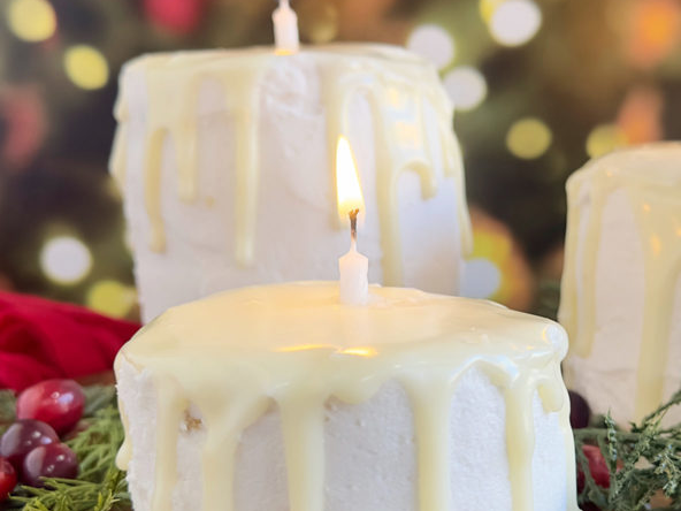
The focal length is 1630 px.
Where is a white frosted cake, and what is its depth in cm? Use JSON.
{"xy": [346, 466], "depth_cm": 33.5}
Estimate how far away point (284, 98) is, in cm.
45.7
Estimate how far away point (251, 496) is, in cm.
33.9
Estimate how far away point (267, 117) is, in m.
0.454
